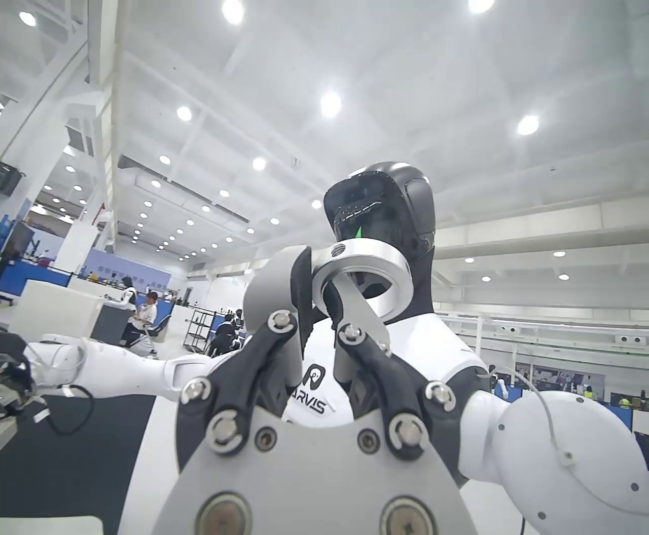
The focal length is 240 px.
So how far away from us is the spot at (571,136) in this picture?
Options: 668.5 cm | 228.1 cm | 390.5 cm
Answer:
390.5 cm
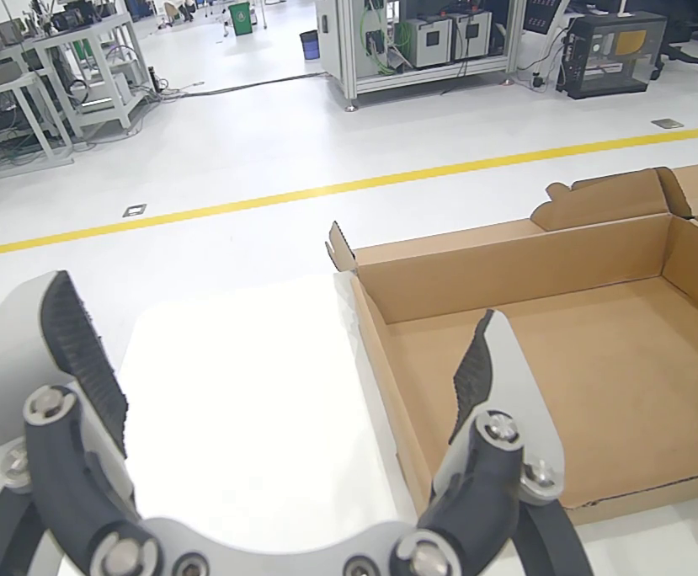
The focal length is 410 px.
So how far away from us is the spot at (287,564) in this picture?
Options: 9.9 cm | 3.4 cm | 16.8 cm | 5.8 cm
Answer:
5.8 cm
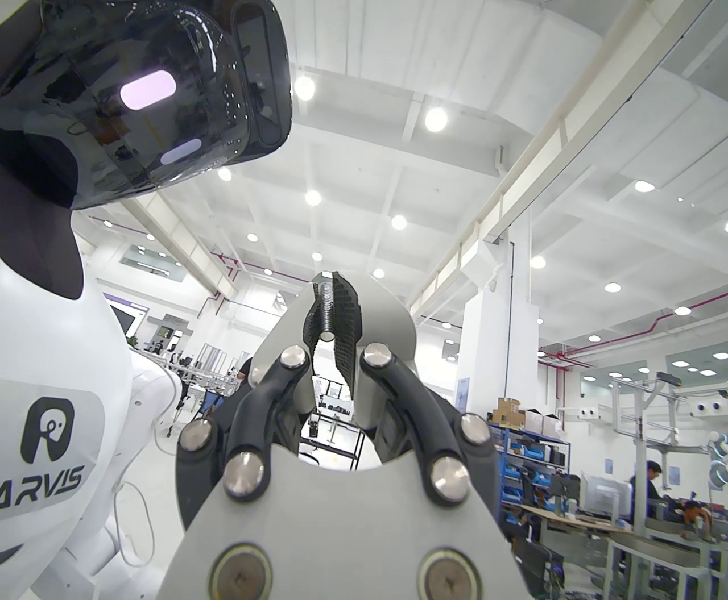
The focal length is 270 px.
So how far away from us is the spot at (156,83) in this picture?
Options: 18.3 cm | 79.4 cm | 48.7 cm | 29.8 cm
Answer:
18.3 cm
